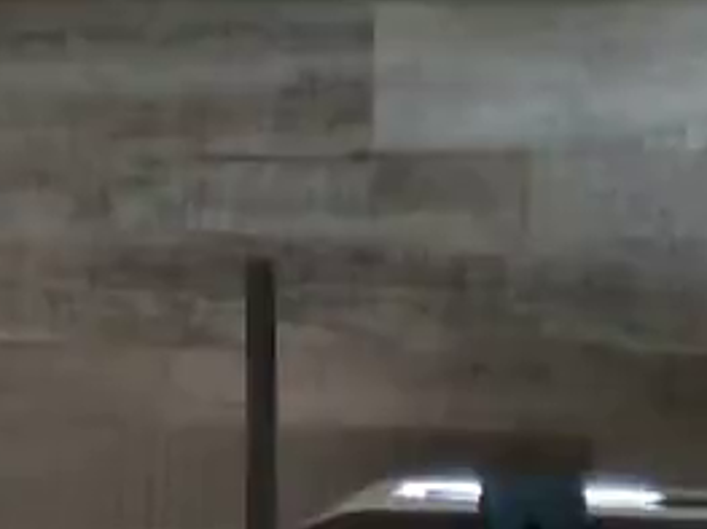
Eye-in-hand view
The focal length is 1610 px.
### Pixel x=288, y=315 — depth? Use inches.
41 in

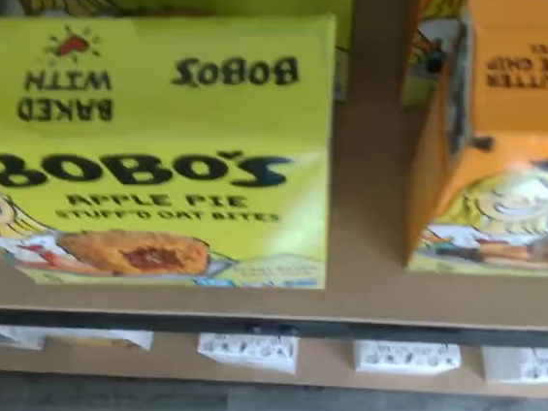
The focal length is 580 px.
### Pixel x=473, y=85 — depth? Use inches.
7 in

